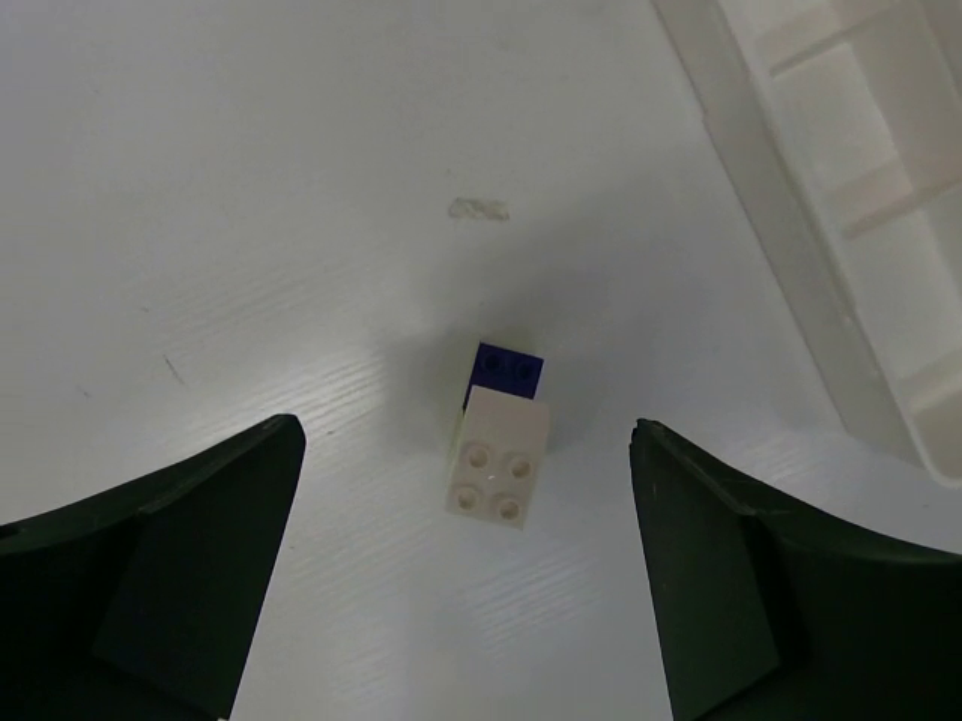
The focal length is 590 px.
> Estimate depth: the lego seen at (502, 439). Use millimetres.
From where the picture was taken, the lego seen at (502, 439) is about 221 millimetres away.
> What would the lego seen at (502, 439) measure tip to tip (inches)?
From one end to the other, the lego seen at (502, 439) is roughly 1.9 inches.
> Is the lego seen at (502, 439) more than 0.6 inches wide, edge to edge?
yes
